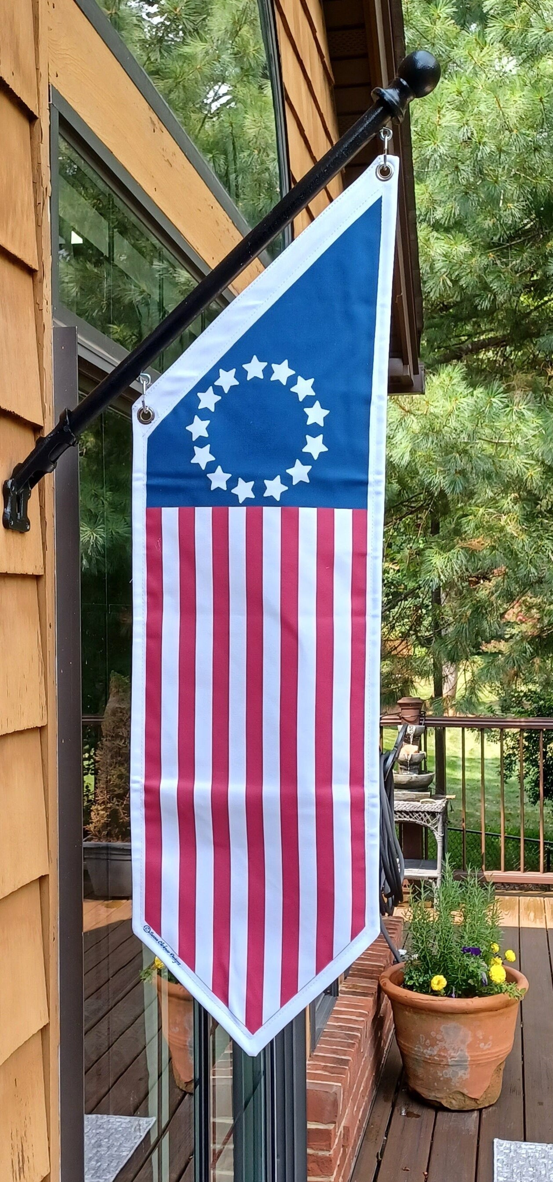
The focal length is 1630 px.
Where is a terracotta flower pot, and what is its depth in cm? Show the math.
Position in the image: (452, 1042)
Edge pixels: (380, 977), (501, 1083)
Size in the image = √((501 − 380)² + (1083 − 977)²) = 161 px
Physical size ≈ 42.3 cm
Distance = focal length × physical size ÷ size in the image = 1630 × 42.3 ÷ 161 = 428.3 cm
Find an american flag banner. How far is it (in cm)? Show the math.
Position in the image: (266, 625)
Edge pixels: (238, 1037), (365, 172)
Size in the image = √((365 − 238)² + (1037 − 172)²) = 874 px
Physical size ≈ 102.8 cm
Distance = focal length × physical size ÷ size in the image = 1630 × 102.8 ÷ 874 = 191.7 cm
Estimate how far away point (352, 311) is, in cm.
190.4
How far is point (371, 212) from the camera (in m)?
1.896
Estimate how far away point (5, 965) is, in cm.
177.5
